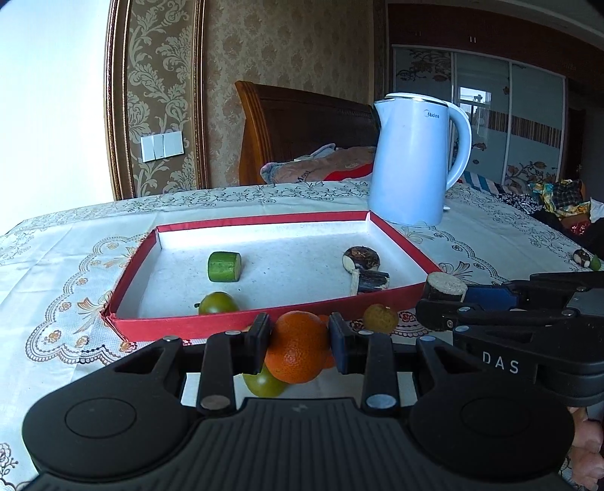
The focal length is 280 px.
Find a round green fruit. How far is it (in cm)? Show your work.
Pixel: (217, 303)
Edge pixels: (198, 304), (234, 300)
Size in the image = sqrt((234 - 198)**2 + (304 - 300)**2) = 36 px
Actual size ~ 3.1 cm
Depth = focal length * actual size / size in the image = 280 * 3.1 / 36 = 24.1 cm
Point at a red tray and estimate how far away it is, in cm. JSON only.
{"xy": [181, 327], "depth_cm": 21.1}
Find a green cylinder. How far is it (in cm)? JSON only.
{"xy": [223, 265], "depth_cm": 29.0}
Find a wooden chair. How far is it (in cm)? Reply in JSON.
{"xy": [302, 124], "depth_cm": 149.1}
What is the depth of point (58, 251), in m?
0.357
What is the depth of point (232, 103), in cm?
115.9
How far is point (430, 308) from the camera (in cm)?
17.5
